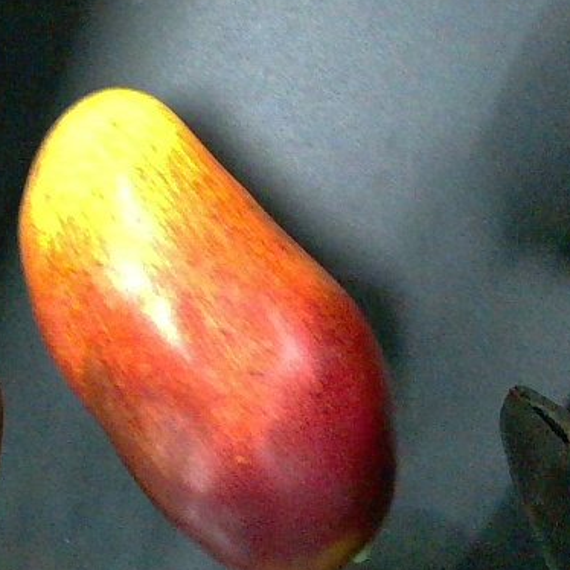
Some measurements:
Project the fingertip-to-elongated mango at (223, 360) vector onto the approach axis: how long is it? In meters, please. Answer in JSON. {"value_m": 0.014}
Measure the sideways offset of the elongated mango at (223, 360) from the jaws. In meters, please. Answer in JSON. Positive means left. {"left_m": 0.004}
